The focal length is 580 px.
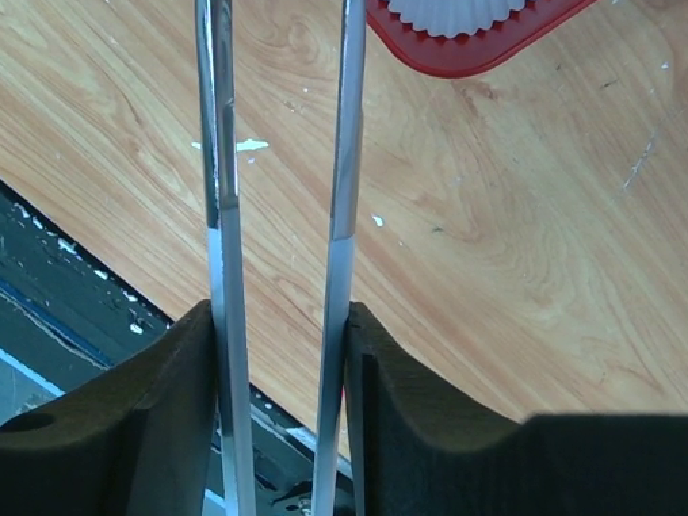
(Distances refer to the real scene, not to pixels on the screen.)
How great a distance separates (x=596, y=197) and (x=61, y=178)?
237 millimetres

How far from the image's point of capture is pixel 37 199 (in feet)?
0.919

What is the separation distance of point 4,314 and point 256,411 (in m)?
0.165

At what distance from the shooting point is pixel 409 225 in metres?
0.257

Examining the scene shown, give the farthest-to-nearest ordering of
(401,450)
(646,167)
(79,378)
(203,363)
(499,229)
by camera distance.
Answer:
(79,378)
(499,229)
(646,167)
(203,363)
(401,450)

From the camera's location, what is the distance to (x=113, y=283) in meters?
0.312

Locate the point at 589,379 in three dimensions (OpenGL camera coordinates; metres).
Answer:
(0.123, -0.061, -0.304)

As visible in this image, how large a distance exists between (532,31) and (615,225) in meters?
0.125

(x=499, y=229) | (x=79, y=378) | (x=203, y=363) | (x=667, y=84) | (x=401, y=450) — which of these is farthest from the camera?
(x=79, y=378)

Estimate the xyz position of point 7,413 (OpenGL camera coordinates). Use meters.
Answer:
(-0.248, -0.115, -0.416)

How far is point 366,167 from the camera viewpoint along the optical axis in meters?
0.241

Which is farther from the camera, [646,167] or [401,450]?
[646,167]

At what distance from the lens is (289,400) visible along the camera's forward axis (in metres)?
0.355

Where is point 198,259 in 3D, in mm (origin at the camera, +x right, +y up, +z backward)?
(-73, -1, -289)

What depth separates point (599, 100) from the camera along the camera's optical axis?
0.689 feet

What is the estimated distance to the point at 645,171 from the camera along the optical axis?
225 mm

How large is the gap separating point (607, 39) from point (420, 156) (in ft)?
0.249

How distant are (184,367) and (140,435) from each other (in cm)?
2.7

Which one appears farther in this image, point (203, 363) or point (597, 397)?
point (597, 397)

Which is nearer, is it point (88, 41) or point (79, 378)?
point (88, 41)

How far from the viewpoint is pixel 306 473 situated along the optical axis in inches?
16.08

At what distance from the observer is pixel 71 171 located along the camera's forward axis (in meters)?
0.265

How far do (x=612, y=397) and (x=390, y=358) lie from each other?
0.818 ft
